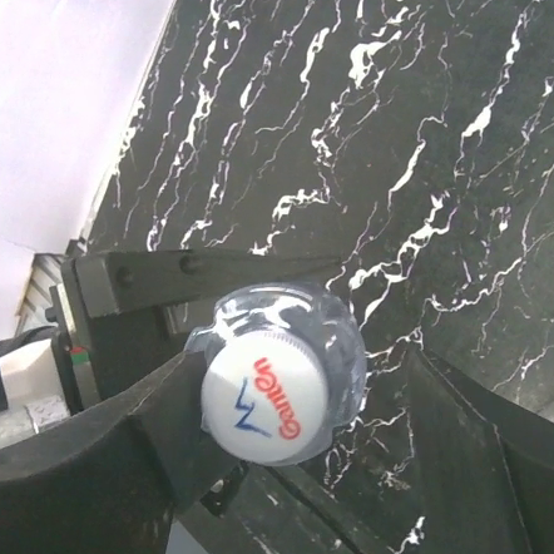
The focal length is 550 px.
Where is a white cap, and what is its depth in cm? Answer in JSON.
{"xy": [266, 380], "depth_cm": 13.0}
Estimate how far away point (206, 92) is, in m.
0.576
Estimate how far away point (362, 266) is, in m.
0.482
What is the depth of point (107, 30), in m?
0.621
